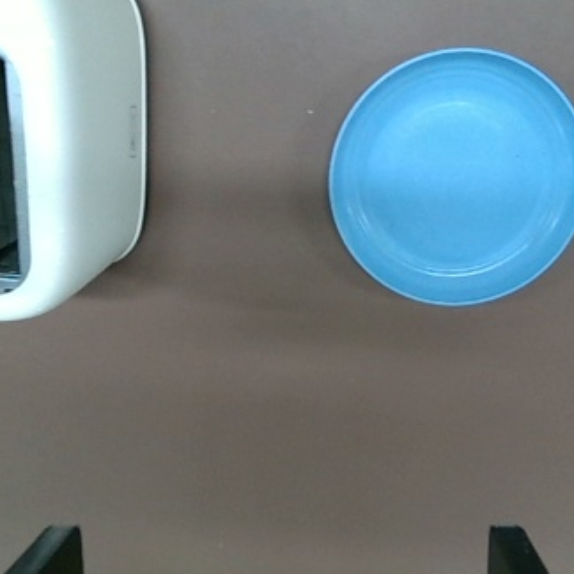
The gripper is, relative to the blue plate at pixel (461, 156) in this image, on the left.
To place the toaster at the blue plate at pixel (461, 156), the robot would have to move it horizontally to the right in the image.
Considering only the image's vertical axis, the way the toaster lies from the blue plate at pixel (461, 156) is up.
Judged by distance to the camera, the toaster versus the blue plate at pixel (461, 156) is closer.
